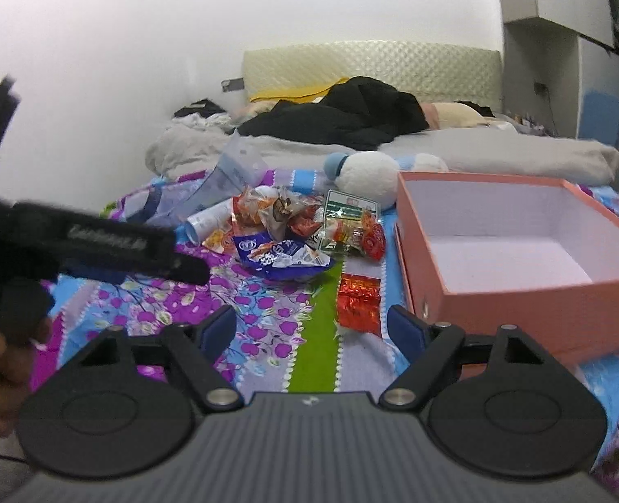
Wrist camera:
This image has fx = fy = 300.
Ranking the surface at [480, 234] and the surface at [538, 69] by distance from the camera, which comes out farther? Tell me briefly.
The surface at [538, 69], by depth.

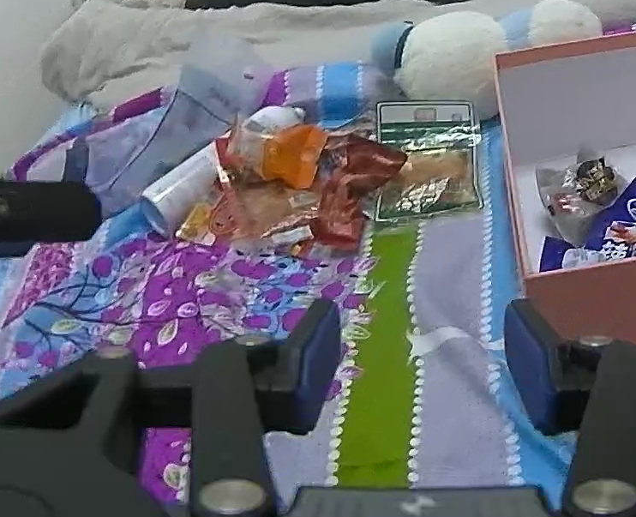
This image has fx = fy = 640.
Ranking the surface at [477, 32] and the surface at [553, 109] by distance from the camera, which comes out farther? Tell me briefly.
The surface at [477, 32], by depth.

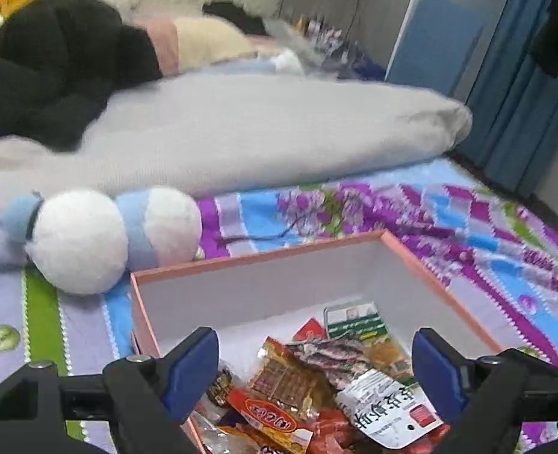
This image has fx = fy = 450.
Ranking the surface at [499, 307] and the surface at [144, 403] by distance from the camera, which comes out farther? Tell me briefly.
The surface at [499, 307], by depth.

